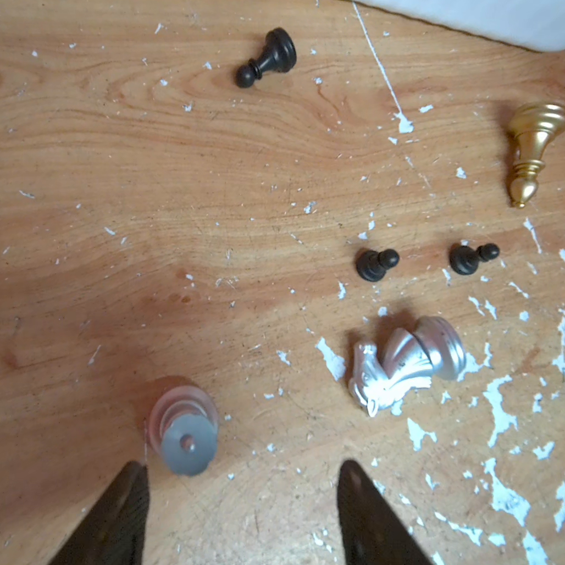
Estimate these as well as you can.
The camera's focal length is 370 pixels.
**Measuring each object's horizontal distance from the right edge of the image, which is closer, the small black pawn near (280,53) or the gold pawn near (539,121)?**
the gold pawn

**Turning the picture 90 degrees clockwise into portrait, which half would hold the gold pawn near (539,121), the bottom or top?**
bottom

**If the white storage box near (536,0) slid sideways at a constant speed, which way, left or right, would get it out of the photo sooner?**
right

